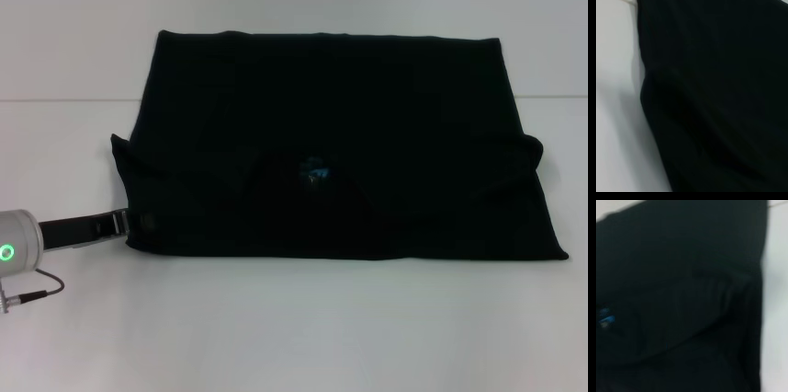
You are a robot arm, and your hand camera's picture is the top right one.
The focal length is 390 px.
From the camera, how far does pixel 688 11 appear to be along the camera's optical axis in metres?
0.35

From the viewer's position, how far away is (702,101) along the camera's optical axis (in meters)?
0.27

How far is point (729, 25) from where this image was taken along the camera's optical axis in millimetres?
381

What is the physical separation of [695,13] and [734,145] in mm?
148

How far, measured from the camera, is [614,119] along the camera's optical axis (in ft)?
0.74

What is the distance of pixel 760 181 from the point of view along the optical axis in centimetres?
25.2

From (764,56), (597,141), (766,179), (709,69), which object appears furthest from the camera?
(764,56)

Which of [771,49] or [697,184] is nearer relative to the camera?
[697,184]

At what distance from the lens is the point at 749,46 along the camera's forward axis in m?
0.38

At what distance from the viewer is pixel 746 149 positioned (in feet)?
0.86

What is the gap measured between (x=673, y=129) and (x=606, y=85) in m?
0.05

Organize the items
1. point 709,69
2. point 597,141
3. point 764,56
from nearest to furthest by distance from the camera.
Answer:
point 597,141 < point 709,69 < point 764,56

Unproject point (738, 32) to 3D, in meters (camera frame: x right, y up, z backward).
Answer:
(0.046, 0.062, -0.383)

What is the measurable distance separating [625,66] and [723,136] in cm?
7.9

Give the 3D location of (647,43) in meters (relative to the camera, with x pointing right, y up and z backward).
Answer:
(-0.032, 0.038, -0.289)

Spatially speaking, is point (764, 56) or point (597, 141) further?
point (764, 56)

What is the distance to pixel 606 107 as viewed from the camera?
0.749ft

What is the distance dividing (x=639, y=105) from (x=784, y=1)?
0.35m

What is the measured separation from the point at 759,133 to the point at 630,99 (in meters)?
0.10

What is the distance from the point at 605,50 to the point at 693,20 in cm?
11.0

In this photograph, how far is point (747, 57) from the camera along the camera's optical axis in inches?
14.25

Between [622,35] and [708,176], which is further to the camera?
[622,35]

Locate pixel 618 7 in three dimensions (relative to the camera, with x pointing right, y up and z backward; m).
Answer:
(-0.054, 0.065, -0.299)
